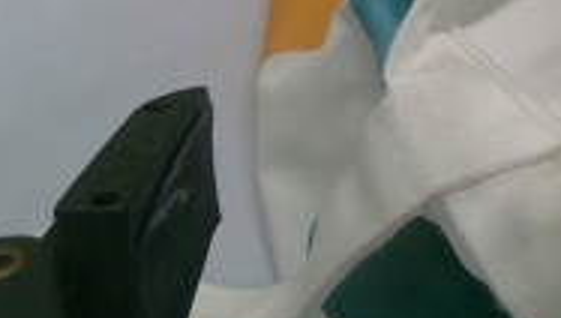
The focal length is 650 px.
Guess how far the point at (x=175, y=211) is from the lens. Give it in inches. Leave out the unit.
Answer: 3.3
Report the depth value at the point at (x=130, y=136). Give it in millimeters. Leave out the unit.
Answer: 89
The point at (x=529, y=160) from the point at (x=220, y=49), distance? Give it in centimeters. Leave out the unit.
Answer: 18.7
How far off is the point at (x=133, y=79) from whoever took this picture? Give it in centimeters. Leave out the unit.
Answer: 25.8
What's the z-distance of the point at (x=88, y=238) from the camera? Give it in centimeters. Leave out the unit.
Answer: 7.3
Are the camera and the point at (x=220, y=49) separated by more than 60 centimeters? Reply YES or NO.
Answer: NO.
